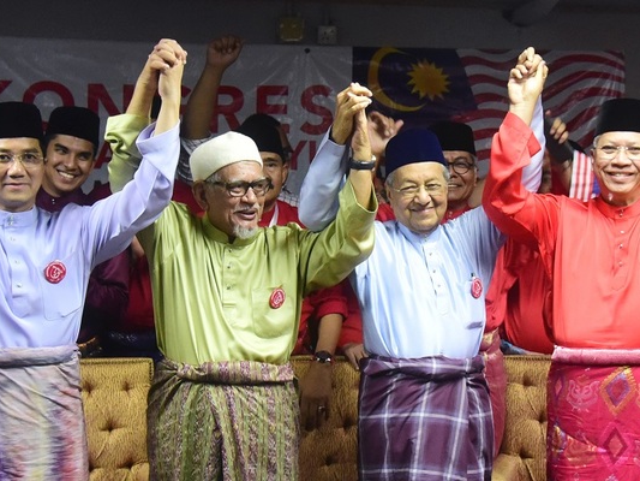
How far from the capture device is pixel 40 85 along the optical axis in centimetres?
542

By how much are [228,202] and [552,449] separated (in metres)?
1.20

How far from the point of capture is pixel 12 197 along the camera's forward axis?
10.3ft

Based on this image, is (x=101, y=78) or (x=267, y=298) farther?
(x=101, y=78)

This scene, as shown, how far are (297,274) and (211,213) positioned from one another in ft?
1.00

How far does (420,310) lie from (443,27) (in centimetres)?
301

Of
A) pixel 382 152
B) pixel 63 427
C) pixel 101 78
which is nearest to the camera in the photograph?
pixel 63 427

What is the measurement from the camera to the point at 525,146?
333cm

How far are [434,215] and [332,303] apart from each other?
704 mm

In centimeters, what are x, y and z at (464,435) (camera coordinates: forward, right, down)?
(333, 42, 56)

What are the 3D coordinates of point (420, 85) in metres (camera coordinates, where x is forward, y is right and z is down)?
(5.67, 0.50, -0.76)

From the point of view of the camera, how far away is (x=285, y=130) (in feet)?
18.2

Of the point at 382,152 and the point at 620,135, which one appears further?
the point at 382,152

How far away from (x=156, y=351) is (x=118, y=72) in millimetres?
1809

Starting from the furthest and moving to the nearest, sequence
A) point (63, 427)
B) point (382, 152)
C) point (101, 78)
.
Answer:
1. point (101, 78)
2. point (382, 152)
3. point (63, 427)

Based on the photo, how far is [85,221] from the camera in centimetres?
324

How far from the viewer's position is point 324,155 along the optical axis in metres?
3.23

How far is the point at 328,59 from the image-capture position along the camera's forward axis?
5.65 metres

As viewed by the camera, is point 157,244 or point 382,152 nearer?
point 157,244

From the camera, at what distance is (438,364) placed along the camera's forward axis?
10.8ft

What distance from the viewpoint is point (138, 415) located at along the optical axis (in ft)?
13.2

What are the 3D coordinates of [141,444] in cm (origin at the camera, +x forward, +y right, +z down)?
(403, -63, 71)

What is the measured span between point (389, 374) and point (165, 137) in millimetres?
943
